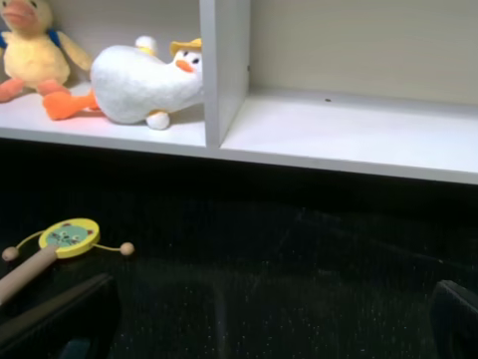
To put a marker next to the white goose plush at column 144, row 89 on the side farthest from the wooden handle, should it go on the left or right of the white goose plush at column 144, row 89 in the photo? right
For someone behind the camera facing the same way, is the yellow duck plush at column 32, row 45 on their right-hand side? no
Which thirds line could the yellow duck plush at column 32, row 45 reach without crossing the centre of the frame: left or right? left
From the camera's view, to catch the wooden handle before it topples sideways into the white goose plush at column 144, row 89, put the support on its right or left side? right
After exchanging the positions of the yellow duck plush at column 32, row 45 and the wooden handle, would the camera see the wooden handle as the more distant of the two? yes
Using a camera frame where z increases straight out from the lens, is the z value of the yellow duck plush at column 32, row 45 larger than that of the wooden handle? yes
